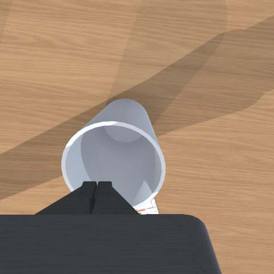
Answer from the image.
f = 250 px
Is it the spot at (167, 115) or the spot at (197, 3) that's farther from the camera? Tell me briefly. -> The spot at (167, 115) is further.
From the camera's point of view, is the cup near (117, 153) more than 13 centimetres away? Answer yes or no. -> Yes
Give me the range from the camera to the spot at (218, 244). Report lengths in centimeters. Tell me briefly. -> It's 36.3 centimetres away.
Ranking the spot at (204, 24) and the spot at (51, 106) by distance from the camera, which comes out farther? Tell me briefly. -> The spot at (51, 106) is the more distant one.
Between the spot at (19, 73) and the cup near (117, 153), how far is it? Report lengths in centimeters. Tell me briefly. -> Just about 13.7 centimetres.
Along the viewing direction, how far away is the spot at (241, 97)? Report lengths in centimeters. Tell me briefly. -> 27.8 centimetres, roughly.
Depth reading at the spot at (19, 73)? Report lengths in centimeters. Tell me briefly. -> 27.7 centimetres or so.
